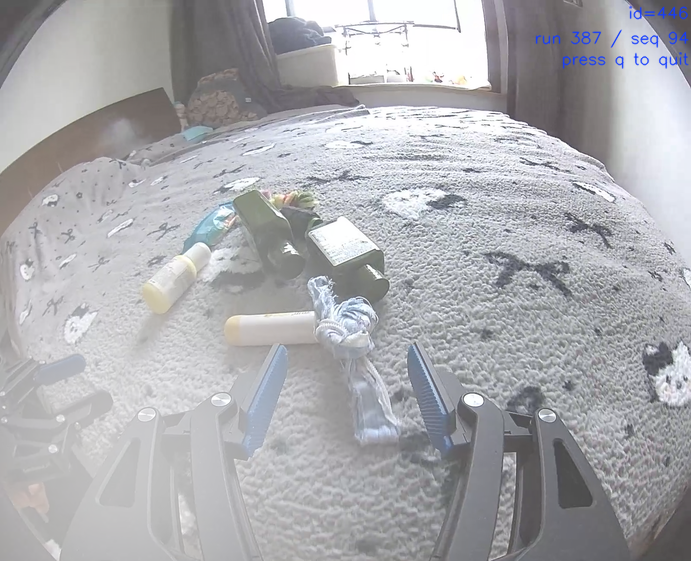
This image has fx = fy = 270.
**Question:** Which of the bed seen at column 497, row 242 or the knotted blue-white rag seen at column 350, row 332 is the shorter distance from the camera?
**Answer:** The knotted blue-white rag

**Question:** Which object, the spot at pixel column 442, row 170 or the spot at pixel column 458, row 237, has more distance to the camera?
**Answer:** The spot at pixel column 442, row 170

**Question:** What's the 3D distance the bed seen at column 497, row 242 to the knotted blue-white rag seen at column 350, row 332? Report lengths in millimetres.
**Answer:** 166 millimetres

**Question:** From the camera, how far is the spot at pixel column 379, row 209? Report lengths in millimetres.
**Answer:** 274 millimetres

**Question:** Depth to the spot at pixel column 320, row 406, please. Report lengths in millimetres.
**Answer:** 127 millimetres

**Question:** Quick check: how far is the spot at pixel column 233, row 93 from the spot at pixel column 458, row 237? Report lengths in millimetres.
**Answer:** 1735 millimetres

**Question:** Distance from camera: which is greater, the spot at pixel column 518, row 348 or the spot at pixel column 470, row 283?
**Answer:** The spot at pixel column 470, row 283

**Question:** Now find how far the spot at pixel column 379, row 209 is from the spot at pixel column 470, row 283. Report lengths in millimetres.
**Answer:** 137 millimetres

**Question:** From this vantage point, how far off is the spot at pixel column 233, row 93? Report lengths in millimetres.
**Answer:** 1246 millimetres

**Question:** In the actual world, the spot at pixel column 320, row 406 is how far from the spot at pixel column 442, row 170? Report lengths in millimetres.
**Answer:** 350 millimetres

